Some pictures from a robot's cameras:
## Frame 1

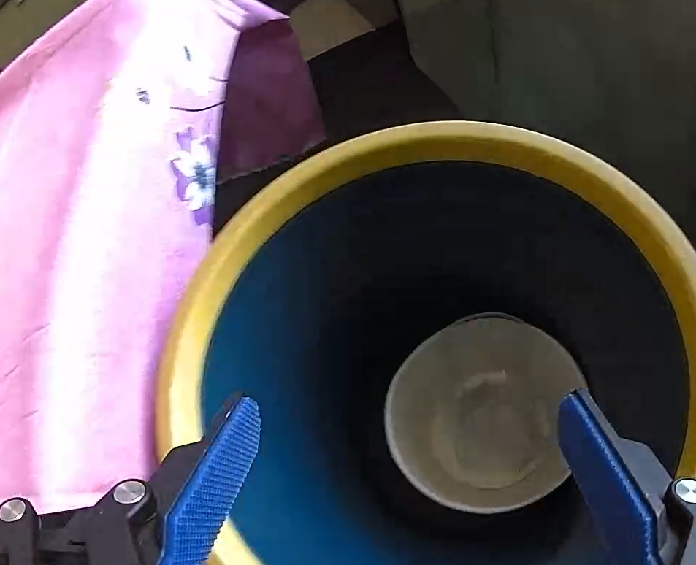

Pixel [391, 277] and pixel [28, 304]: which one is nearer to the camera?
pixel [28, 304]

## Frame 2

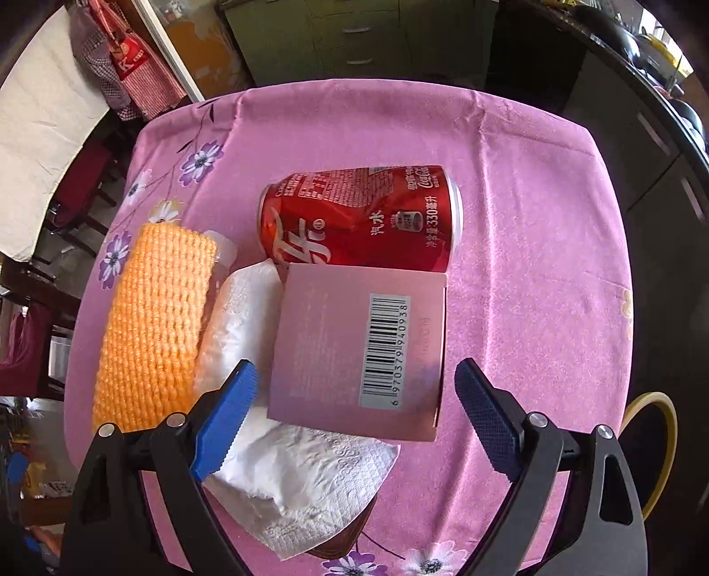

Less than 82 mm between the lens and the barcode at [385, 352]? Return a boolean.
false

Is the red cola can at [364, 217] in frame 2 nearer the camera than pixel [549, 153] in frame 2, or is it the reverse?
the red cola can at [364, 217] in frame 2

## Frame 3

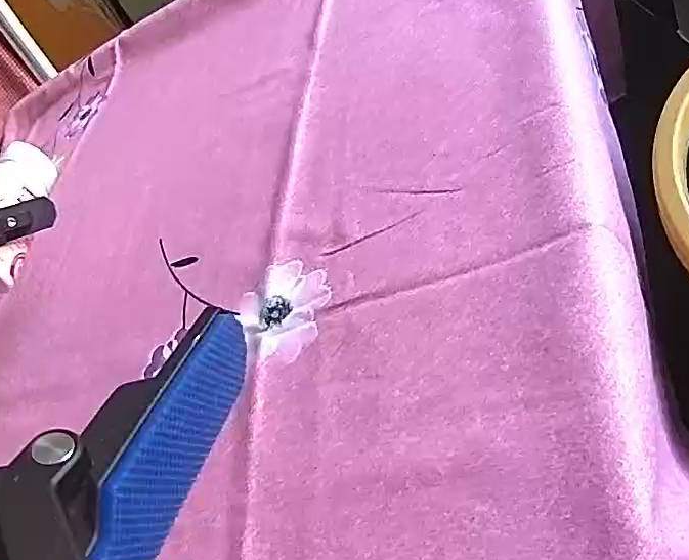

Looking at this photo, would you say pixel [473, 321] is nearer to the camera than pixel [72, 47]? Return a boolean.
true

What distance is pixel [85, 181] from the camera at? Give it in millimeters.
470 mm

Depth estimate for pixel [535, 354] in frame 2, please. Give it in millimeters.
148 mm

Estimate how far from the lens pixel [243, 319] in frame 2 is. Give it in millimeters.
132 mm

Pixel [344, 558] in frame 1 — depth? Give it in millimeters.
187 mm

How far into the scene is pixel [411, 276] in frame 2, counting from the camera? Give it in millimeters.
119 mm

